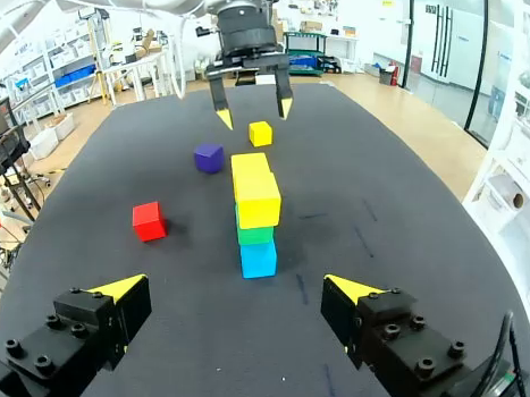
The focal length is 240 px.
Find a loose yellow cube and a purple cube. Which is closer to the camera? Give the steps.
Loose yellow cube: at (260, 134), depth ≈ 38.2 cm
Purple cube: at (209, 158), depth ≈ 32.4 cm
Compare the depths: 32.4 < 38.2
Closer: purple cube
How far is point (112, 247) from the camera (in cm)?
24.6
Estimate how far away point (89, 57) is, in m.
3.118
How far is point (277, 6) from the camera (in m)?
3.264
